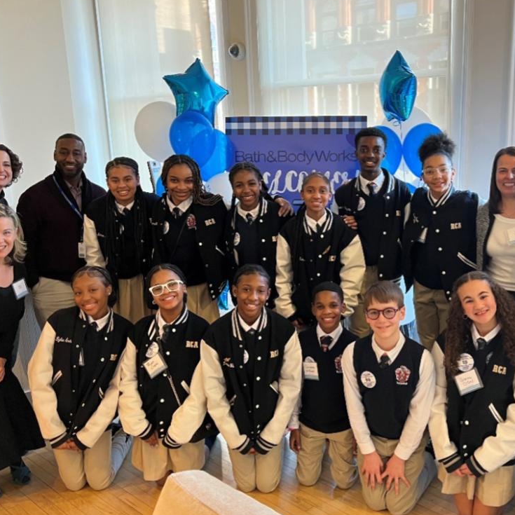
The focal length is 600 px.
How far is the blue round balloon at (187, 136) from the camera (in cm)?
374.4
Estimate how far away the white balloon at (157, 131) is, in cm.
398.2
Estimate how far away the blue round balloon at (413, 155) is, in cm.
339.8
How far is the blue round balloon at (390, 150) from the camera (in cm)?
346.4
